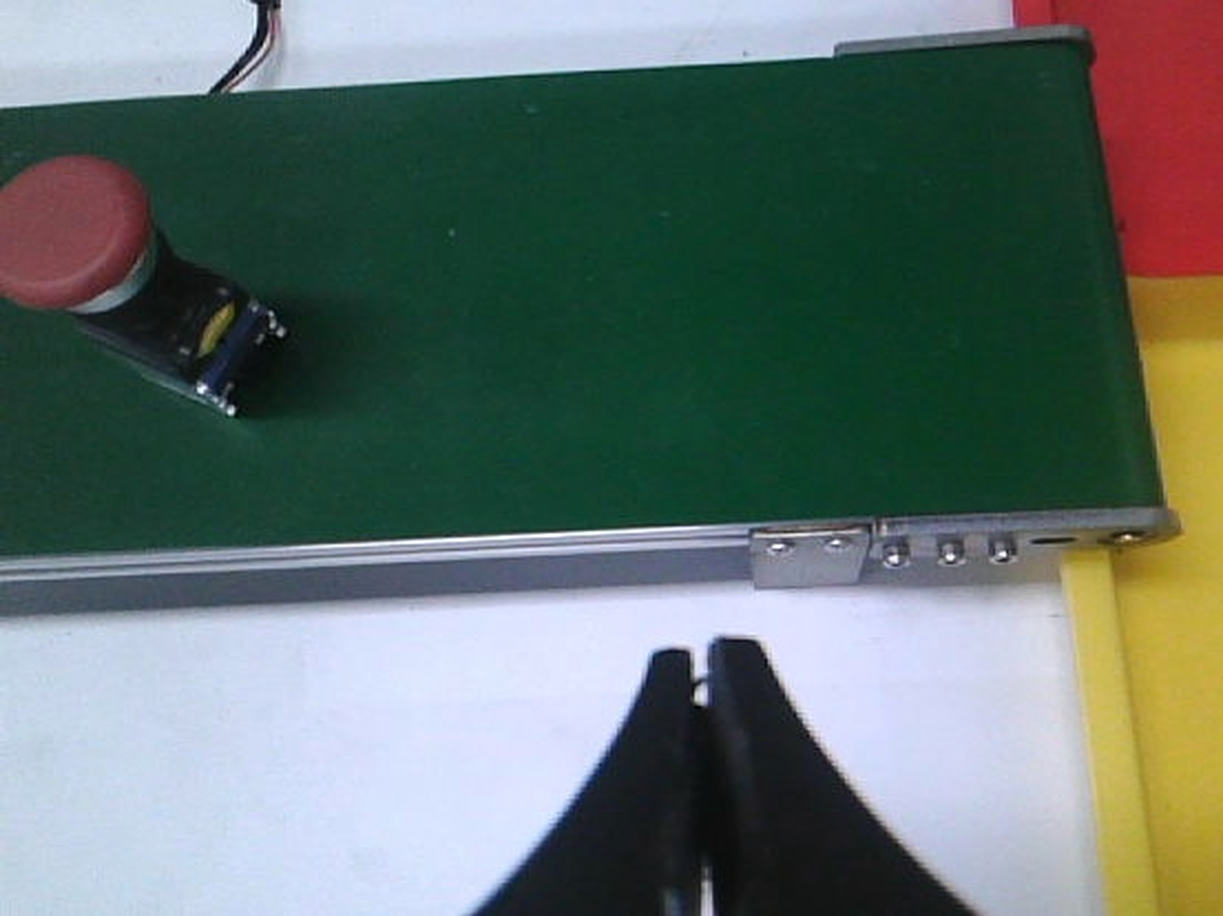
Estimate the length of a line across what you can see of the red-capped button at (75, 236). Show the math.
Actual span ~ 3.5 cm
Opposite edges: (75, 155), (75, 306)
Span in pixels = 306 - 155 = 151 px
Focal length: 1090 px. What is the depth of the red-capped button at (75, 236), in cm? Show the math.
Distance = focal length * actual span / span in pixels = 1090 * 3.5 / 151 = 25.3 cm
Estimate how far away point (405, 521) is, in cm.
29.6
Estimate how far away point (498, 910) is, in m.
0.07
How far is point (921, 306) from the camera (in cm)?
30.9
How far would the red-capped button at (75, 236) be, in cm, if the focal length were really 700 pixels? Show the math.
Distance = focal length * actual span / span in pixels = 700 * 3.5 / 151 = 16.2 cm
